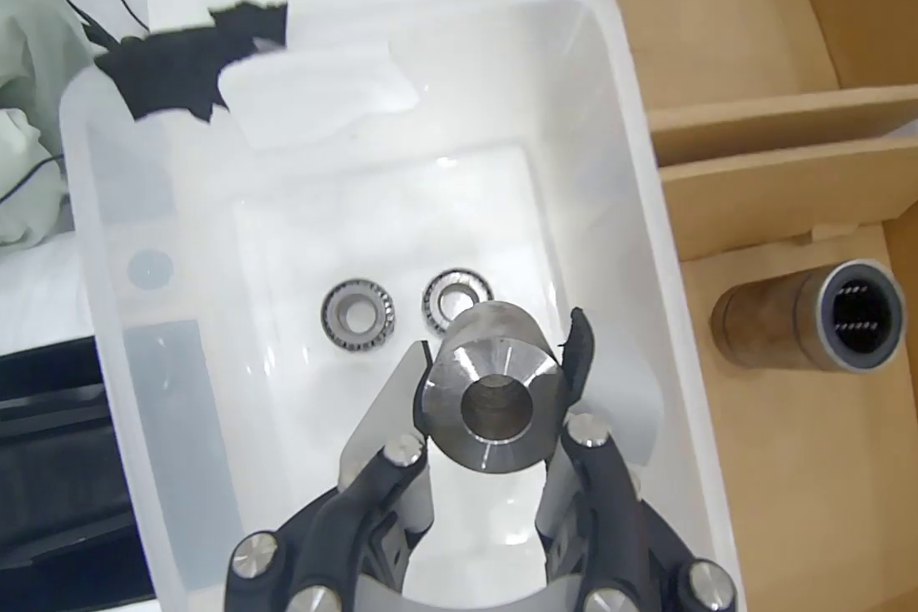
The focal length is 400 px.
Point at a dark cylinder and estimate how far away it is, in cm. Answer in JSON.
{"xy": [804, 323], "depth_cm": 16.7}
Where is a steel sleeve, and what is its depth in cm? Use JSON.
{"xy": [496, 410], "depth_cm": 10.7}
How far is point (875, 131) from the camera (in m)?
0.194
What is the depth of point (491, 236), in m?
0.225
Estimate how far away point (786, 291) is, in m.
0.180
